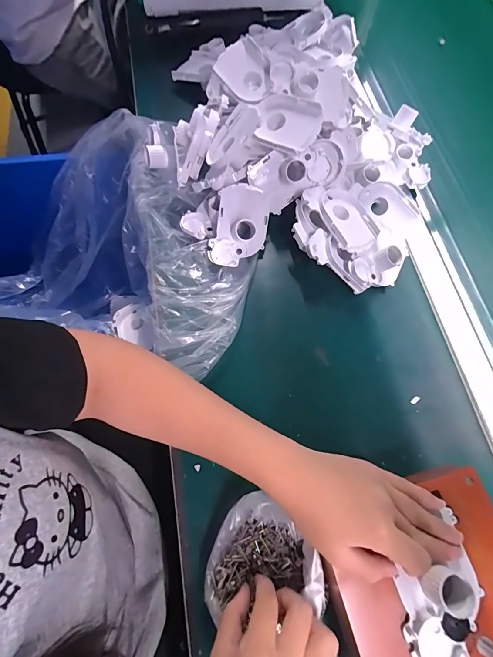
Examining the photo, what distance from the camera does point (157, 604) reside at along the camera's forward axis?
38.8 cm

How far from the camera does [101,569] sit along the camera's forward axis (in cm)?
27.3

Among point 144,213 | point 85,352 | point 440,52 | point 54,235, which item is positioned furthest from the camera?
point 440,52

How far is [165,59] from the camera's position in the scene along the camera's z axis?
1.750 feet

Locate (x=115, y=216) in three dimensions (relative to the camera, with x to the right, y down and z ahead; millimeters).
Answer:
(-226, -194, 564)

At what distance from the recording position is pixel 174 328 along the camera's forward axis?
389 mm

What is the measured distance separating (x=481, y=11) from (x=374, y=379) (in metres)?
1.51

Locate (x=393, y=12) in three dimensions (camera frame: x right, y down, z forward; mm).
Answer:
(527, -1132, 1169)

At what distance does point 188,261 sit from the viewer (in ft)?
1.39

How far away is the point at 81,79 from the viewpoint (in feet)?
2.87

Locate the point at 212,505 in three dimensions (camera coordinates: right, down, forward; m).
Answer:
(-0.034, 0.179, 0.330)

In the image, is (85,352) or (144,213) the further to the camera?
(144,213)

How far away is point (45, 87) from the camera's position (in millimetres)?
888

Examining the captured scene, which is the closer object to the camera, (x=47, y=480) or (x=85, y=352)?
(x=47, y=480)

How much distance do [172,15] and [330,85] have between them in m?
0.37

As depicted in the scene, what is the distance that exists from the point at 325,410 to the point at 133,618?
0.32m

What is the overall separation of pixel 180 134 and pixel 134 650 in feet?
1.94

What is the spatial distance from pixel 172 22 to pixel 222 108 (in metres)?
0.29

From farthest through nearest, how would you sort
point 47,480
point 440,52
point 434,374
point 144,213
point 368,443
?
point 440,52
point 144,213
point 434,374
point 368,443
point 47,480

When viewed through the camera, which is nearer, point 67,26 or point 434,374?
point 434,374

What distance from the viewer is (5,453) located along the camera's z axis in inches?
8.47

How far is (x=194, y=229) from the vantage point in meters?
0.44

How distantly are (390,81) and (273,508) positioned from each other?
1656 millimetres
